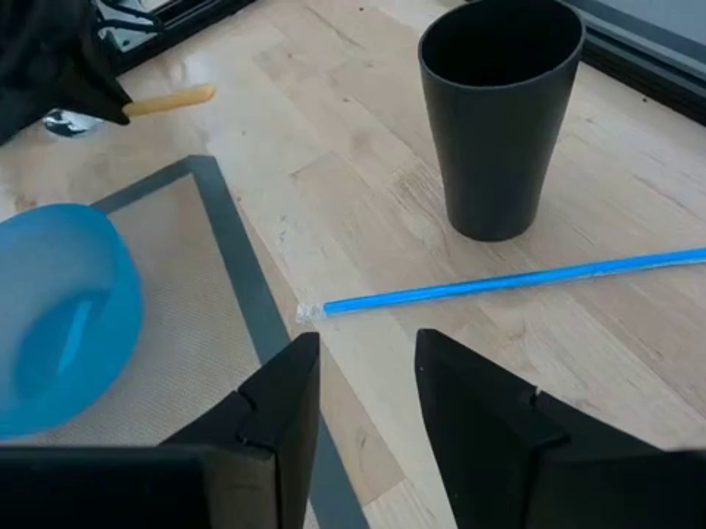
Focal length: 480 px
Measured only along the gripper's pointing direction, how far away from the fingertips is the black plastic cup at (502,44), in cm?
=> 19.4 centimeters.
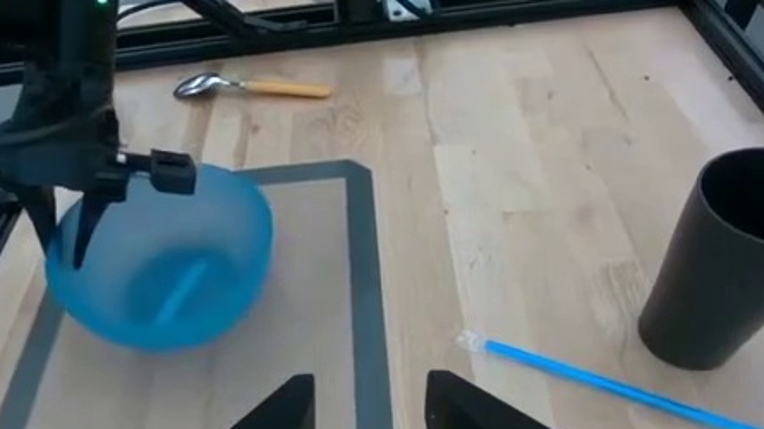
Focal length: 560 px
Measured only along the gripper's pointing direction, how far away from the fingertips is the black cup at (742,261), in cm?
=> 17.4 centimeters.
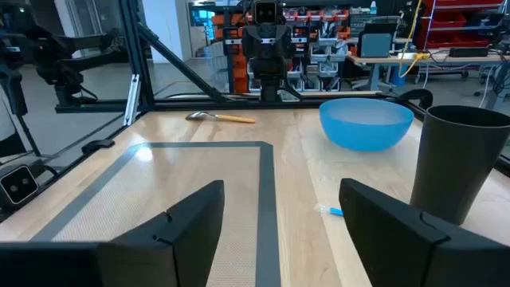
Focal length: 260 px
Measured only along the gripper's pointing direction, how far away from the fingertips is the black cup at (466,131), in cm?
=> 14.3 centimeters.
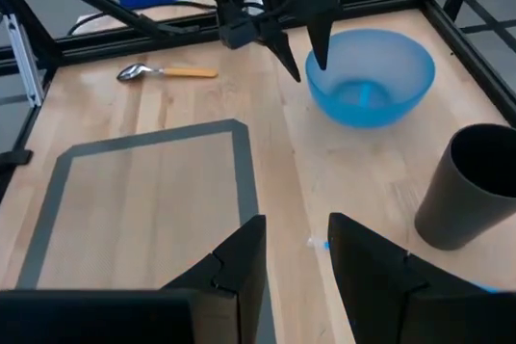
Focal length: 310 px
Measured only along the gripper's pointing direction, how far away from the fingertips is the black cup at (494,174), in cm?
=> 17.9 centimeters.
